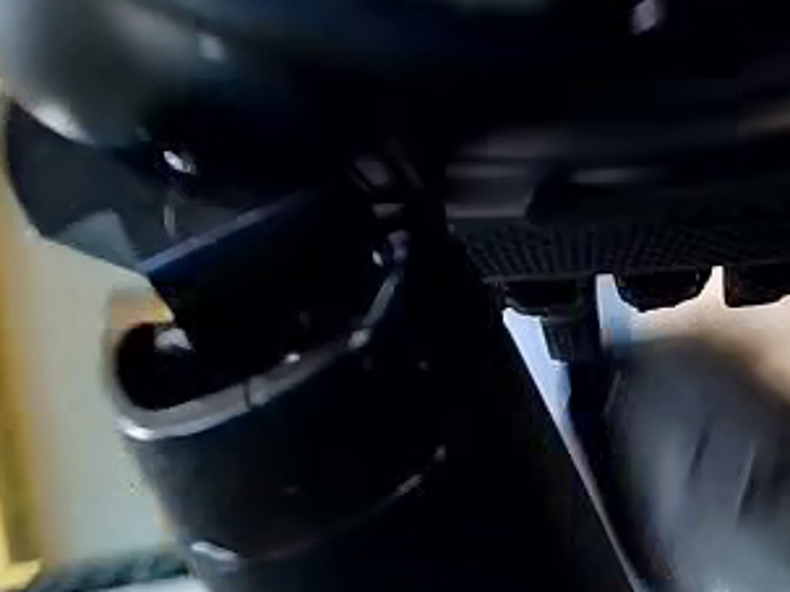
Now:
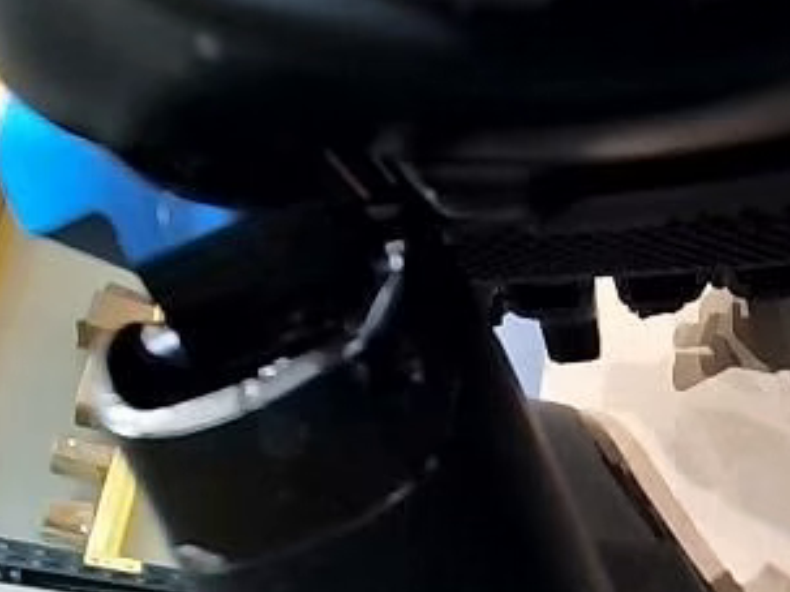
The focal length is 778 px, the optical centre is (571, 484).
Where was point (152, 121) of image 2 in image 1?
on the gripper
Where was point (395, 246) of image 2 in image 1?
on the gripper
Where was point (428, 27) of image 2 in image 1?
on the gripper
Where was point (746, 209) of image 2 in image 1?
on the gripper
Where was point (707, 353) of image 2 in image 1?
out of view
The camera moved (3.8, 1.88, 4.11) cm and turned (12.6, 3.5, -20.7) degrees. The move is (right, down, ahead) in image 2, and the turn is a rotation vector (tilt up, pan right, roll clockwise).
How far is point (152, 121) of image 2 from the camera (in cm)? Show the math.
In image 1: it moves with the camera, so can't triangulate
Estimated depth: about 4.7 cm
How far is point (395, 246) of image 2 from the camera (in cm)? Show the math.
In image 1: it moves with the camera, so can't triangulate
Estimated depth: about 5.3 cm
